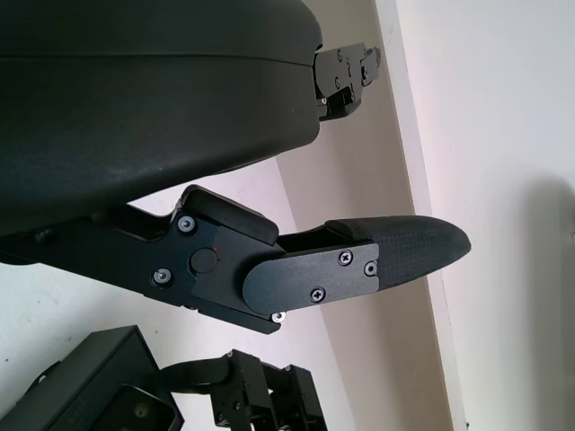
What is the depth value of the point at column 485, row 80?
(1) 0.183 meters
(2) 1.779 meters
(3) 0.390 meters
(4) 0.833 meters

3

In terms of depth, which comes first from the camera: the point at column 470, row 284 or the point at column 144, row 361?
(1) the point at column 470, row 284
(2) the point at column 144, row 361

2

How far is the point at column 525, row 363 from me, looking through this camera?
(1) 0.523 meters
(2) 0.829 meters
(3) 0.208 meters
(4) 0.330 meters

1

